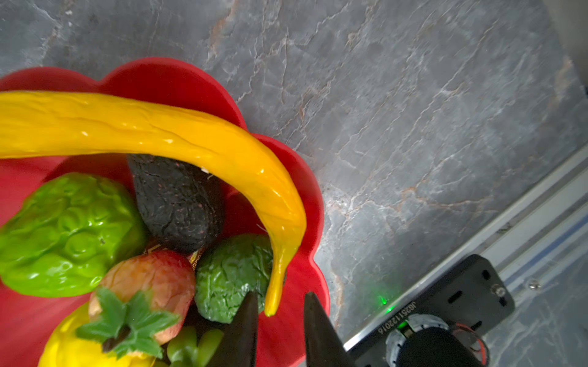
Q: how far are the fingertips from the red flower-shaped plastic plate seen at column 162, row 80? I need it in centimetres.

13.2 cm from the fingertips.

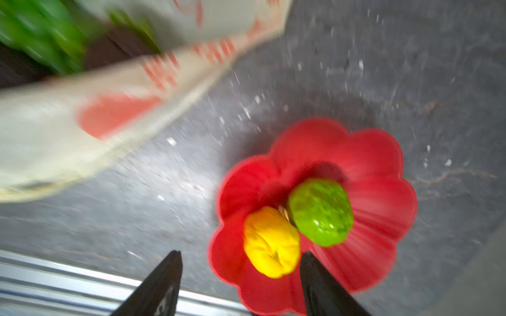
Q: how far are the fingertips from the red flower-shaped plate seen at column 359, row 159? I need it in centimetres.

19.9 cm from the fingertips.

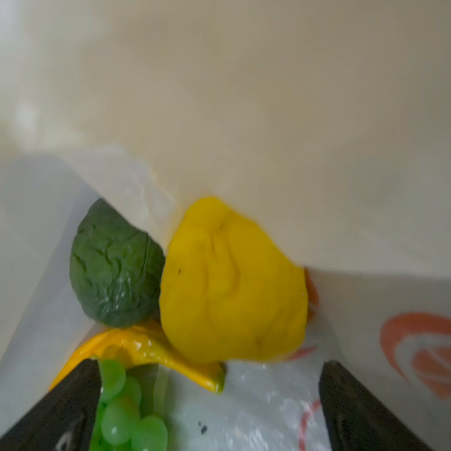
Q: how far are the fingertips from the yellow fruit seen at column 233, row 293? I need it in centimetres.

2.7 cm from the fingertips.

